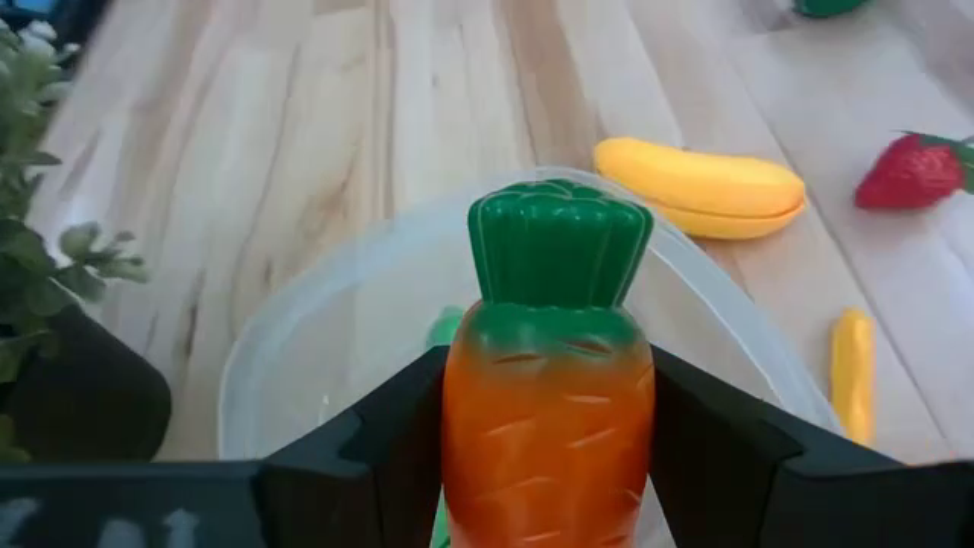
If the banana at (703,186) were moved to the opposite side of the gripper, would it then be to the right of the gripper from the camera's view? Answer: no
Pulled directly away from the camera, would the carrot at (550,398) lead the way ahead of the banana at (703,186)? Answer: no
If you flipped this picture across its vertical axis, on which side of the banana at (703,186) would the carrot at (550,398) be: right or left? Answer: right
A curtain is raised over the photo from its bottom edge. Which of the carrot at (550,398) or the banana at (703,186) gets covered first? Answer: the carrot
